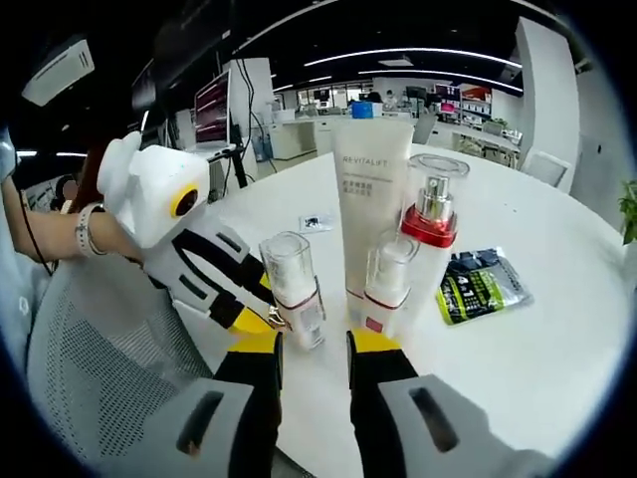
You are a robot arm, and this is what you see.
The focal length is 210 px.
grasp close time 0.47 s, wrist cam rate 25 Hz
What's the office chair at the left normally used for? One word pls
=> Sitting
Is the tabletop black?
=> No, the tabletop is white.
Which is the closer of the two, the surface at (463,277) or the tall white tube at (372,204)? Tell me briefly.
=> The tall white tube at (372,204), by the look of it.
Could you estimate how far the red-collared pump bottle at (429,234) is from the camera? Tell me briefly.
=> Roughly 11.4 centimetres.
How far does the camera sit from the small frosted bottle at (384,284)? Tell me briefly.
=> Looks like 12.2 centimetres.
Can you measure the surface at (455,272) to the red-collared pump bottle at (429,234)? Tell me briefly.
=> I'd say 17.4 centimetres.
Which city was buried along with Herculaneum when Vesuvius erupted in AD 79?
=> Pompeii
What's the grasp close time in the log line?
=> 0.47 s
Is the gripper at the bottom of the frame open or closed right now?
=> Open
